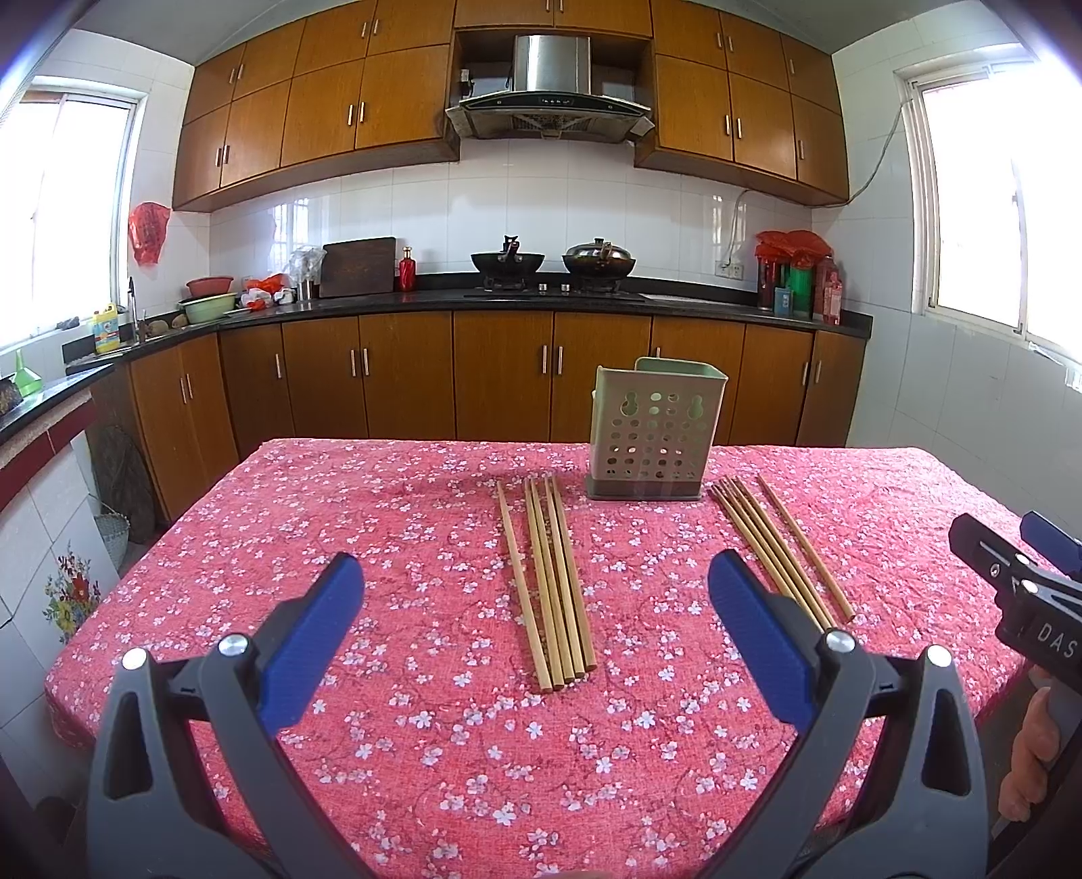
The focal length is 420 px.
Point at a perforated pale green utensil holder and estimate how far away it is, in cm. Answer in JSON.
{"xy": [655, 413], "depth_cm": 39.7}
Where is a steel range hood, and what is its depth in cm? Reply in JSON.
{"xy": [550, 102], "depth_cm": 126.0}
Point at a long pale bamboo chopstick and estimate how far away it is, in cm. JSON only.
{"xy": [512, 548], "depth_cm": 34.7}
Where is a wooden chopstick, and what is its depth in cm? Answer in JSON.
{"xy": [565, 535], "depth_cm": 36.7}
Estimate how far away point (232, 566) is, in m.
0.284
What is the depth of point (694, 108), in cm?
130.5
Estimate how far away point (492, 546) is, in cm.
35.5
